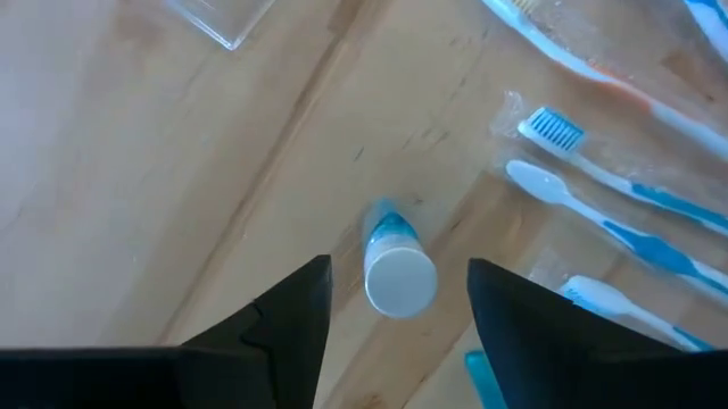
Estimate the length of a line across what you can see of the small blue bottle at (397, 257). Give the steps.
True size: about 1.9 cm
Edges: (363, 277), (420, 245)
Size in the image = sqrt((420 - 363)^2 + (277 - 245)^2) = 65 px
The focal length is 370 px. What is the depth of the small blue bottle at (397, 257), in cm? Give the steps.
Distance = focal length * true size / size in the image = 370 * 1.9 / 65 = 10.8 cm
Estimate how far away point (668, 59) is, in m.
0.184
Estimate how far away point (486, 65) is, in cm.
19.0
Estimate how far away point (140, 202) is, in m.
0.206
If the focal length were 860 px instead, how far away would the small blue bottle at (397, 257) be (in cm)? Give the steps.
Distance = focal length * true size / size in the image = 860 * 1.9 / 65 = 25.1 cm
